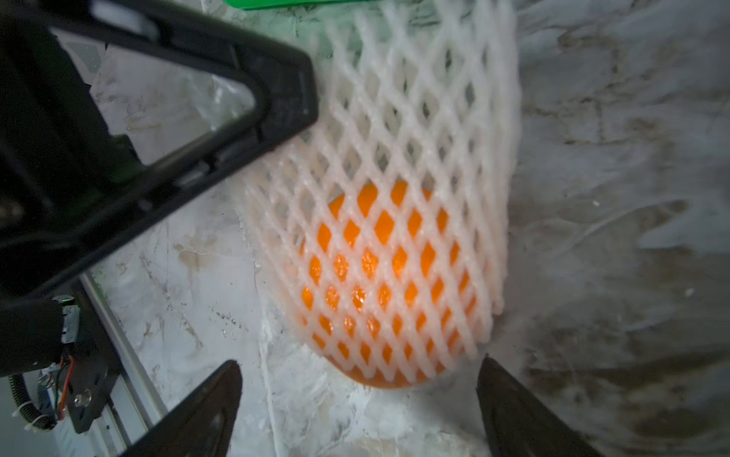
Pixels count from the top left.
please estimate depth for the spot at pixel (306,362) Roughly 6.1in from the viewpoint.
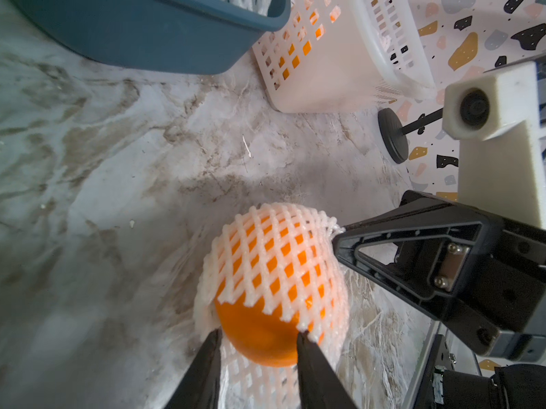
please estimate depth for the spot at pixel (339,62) Roughly 6.4in from the viewpoint.
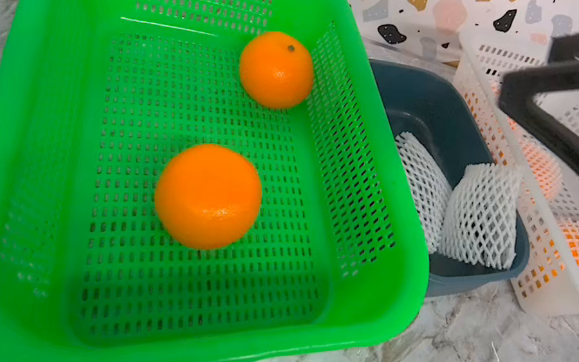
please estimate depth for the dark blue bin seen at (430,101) Roughly 19.4in from the viewpoint.
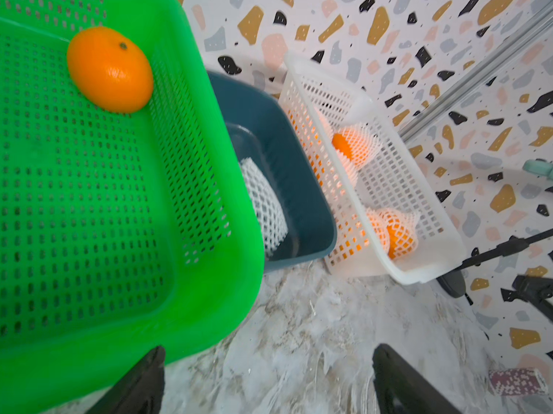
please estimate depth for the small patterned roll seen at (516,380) Roughly 17.0in from the viewpoint.
